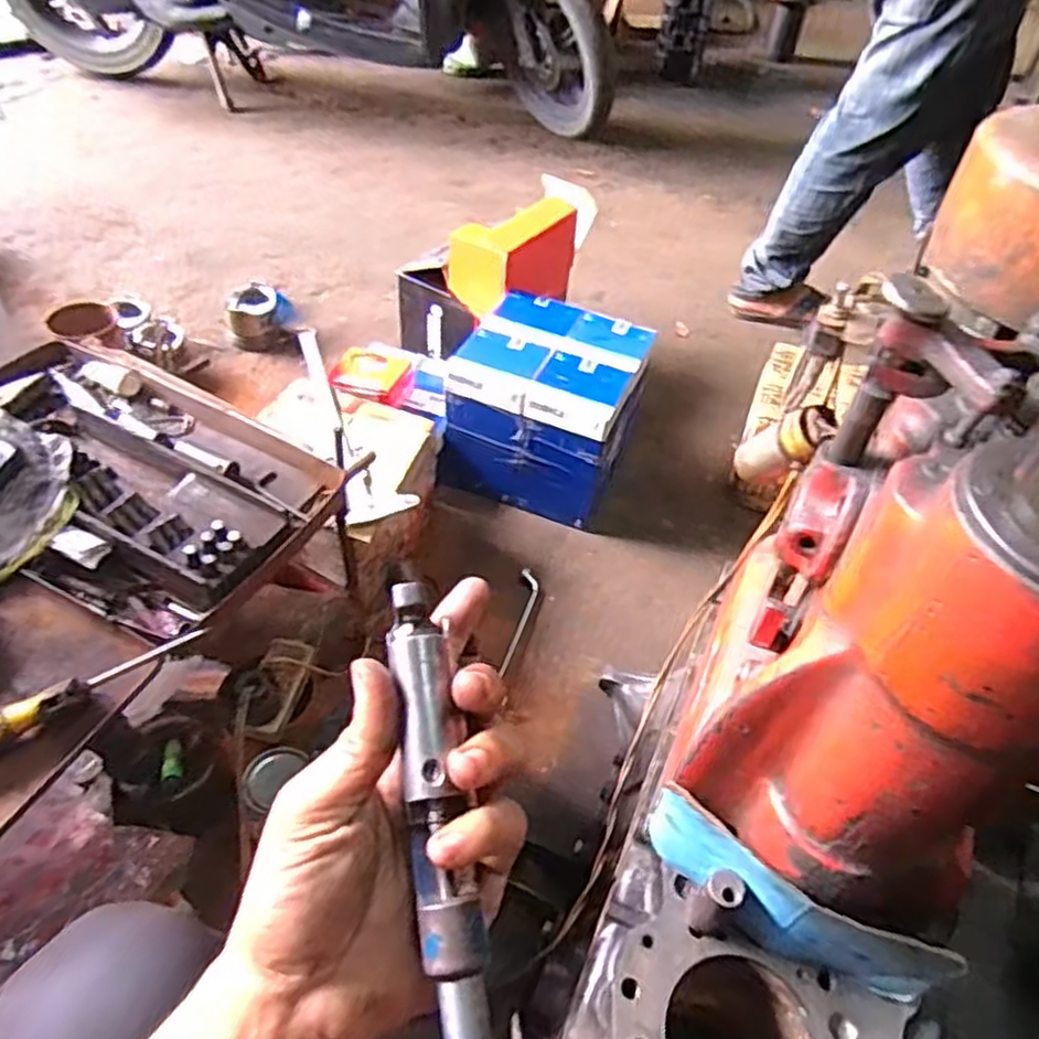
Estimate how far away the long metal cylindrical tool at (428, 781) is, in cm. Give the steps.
Edge pixels: (405, 568), (464, 1038)
True span across the line of sight ≈ 16.0 cm
Apparent span = √((464 - 405)² + (1038 - 568)²) = 474 px
Focal length ≈ 780 px
Depth = focal length · true span / apparent span = 780 · 16.0 / 474 = 26.3 cm
